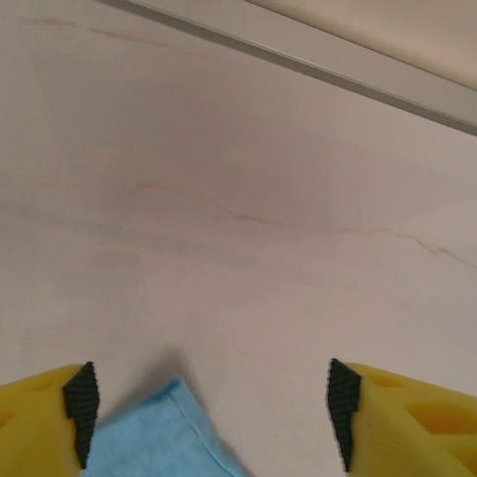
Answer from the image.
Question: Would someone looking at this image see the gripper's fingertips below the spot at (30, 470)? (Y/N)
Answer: N.

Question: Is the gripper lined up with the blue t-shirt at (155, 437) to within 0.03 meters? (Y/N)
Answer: N

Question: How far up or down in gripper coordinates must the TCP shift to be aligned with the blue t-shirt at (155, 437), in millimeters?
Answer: Move 52 millimeters down.

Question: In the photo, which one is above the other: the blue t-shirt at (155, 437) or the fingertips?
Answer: In the photo, the fingertips are above the blue t-shirt at (155, 437).

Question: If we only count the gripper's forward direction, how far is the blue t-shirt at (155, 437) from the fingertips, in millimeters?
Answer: I'd say 25 millimeters.

